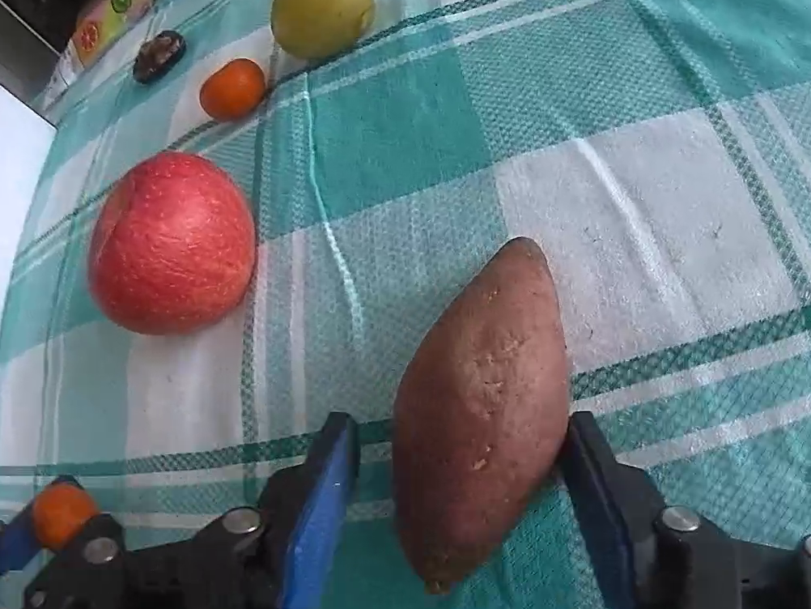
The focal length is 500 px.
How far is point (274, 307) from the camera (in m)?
0.169
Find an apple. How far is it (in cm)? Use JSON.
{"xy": [173, 241], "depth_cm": 14.0}
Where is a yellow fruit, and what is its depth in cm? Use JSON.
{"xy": [321, 7], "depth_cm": 18.6}
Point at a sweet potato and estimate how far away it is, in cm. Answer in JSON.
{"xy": [479, 420], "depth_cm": 9.7}
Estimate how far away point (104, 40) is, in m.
0.381
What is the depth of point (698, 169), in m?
0.138
